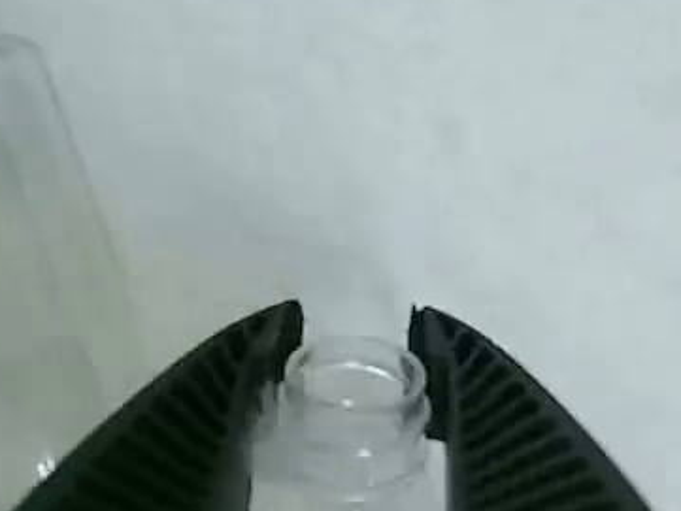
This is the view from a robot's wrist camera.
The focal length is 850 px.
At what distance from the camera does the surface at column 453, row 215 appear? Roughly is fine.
14 cm
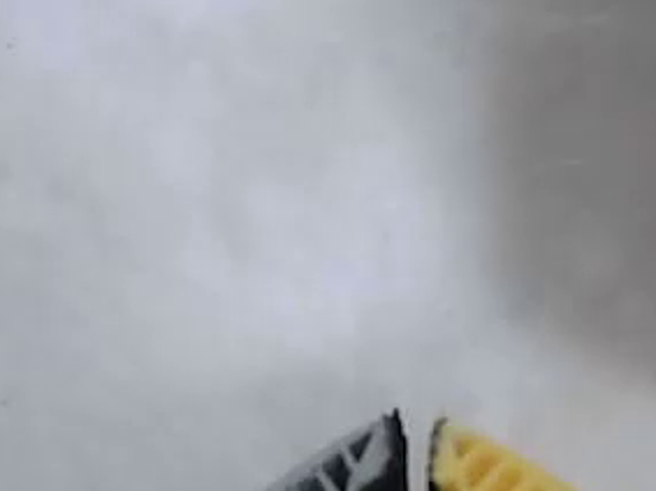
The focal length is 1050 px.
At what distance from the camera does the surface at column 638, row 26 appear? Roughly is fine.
16 cm
